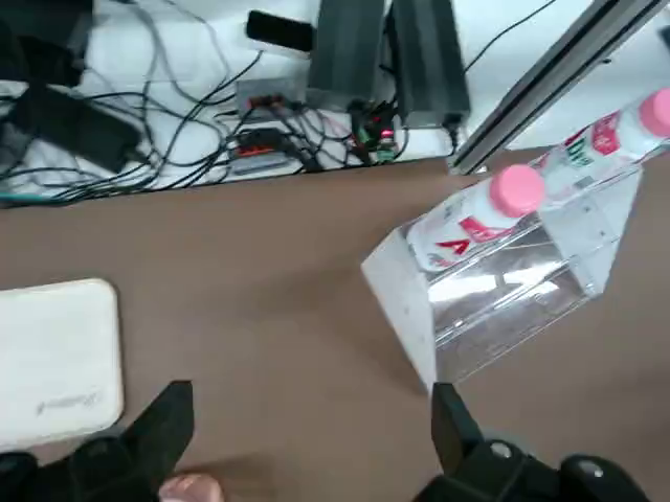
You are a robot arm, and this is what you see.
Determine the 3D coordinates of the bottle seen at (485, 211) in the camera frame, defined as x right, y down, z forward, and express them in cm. 12.1, -3.7, 33.2
